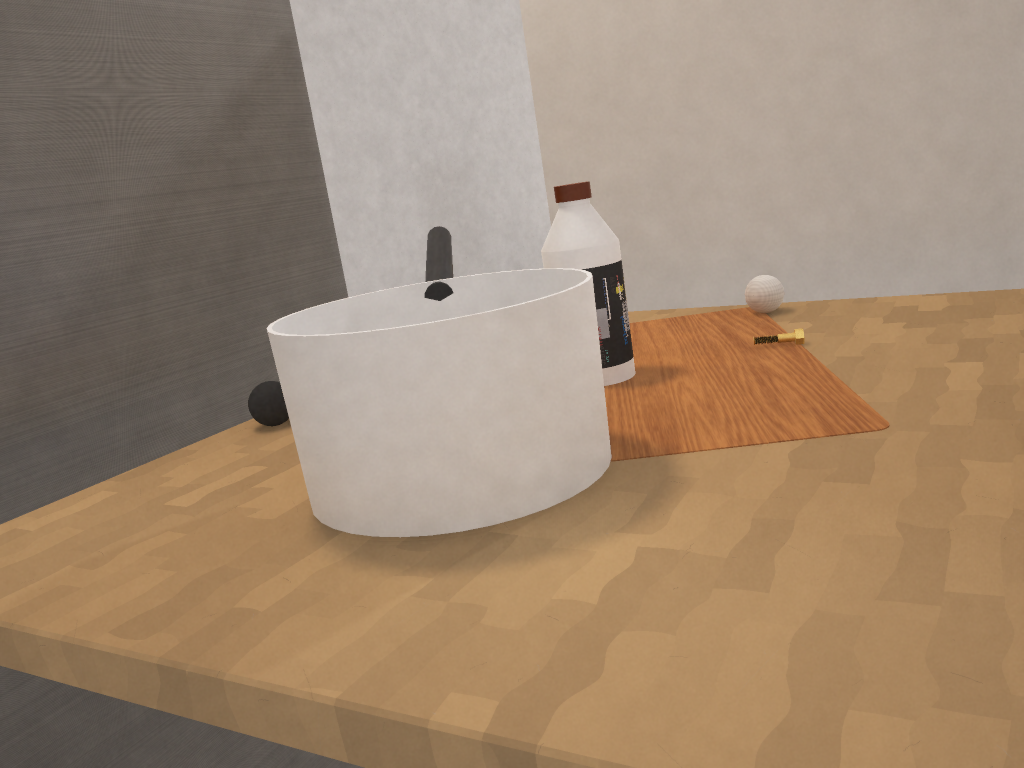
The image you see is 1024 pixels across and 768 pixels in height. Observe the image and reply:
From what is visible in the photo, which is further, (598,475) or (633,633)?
(598,475)

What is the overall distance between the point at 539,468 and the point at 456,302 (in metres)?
0.198

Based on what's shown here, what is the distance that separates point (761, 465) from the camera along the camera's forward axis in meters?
0.500

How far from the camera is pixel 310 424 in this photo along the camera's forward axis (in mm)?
486

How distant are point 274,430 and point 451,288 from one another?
0.754 ft

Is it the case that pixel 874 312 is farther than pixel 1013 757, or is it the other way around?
pixel 874 312

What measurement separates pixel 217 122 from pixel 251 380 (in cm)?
32.4

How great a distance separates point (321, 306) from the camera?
0.593 m

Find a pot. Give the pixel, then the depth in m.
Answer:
[446, 398], 0.452 m

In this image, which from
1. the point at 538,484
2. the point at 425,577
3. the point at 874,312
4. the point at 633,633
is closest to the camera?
the point at 633,633

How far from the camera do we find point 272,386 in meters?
0.755

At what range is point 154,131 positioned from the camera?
1007mm

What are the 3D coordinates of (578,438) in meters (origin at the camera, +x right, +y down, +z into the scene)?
(0.038, 0.031, 0.495)

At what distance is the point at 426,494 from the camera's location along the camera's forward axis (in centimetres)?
46.6

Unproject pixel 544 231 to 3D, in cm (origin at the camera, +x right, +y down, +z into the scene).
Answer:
(20.9, -97.9, 560.7)

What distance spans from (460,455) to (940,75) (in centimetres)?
88.0

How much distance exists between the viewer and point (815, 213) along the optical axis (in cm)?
114.5

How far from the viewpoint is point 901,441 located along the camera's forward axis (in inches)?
19.79
